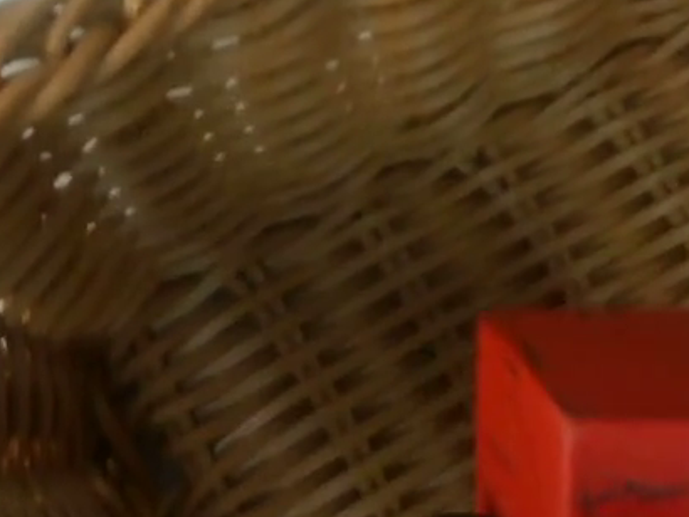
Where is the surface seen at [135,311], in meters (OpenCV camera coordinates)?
(-0.035, 0.009, 0.171)

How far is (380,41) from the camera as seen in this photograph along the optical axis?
0.505ft

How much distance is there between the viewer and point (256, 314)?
175 millimetres

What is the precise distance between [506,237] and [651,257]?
1.01 inches

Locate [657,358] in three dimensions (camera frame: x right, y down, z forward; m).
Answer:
(0.030, 0.010, 0.100)

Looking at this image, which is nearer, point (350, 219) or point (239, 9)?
point (239, 9)

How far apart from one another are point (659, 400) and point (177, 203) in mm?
92

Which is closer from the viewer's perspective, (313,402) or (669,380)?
(669,380)

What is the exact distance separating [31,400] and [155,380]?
0.082 feet

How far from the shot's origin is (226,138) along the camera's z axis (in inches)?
6.09

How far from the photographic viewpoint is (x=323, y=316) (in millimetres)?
177

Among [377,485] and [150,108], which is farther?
[377,485]

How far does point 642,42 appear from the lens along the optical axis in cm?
19.0

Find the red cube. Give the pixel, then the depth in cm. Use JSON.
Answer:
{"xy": [674, 502], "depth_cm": 8.2}

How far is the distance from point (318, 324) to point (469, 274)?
2.8 centimetres

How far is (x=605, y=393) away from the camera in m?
0.089

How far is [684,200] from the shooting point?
0.611ft

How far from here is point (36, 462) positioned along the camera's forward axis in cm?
15.0
